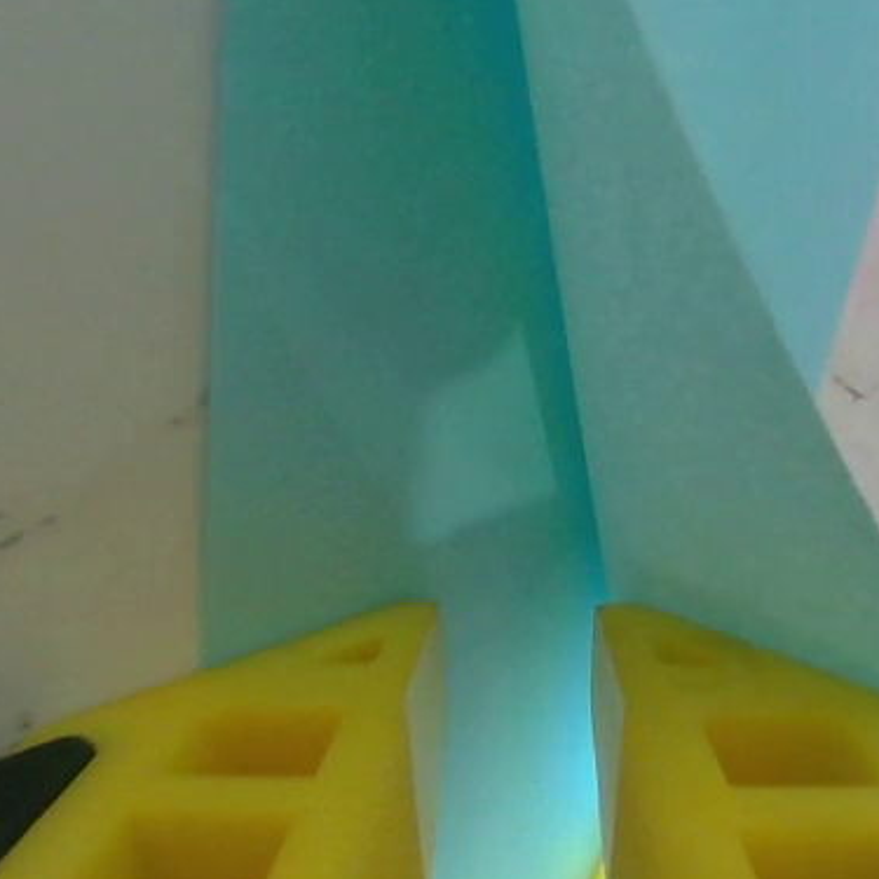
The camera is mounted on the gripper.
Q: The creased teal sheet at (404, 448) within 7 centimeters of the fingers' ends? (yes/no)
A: Yes
